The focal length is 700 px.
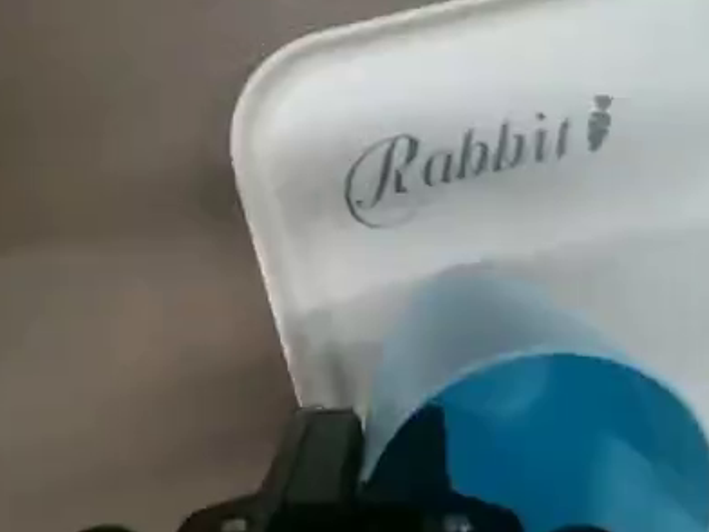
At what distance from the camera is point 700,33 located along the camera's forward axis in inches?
7.83

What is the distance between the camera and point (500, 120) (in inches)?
8.34

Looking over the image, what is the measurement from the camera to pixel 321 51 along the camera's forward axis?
0.699 ft

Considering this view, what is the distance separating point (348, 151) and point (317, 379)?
0.253 feet

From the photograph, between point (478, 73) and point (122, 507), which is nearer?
point (478, 73)

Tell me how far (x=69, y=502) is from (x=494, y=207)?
183 millimetres

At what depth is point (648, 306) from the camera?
8.72 inches

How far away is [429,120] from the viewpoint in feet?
0.70

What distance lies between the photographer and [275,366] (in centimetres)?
24.2

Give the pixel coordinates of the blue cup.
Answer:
[554, 420]

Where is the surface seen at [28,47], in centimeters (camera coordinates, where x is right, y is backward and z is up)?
(-10.2, -22.4, 6.9)

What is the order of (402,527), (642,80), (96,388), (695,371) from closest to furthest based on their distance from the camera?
1. (402,527)
2. (642,80)
3. (695,371)
4. (96,388)

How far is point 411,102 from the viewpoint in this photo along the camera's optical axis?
21.3 cm

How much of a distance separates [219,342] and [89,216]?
0.06 m

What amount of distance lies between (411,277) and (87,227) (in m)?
0.11

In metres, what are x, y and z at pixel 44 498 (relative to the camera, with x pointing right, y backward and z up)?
(-0.110, -0.263, -0.083)

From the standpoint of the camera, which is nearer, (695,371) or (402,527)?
(402,527)

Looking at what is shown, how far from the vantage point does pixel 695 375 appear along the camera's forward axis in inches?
8.89
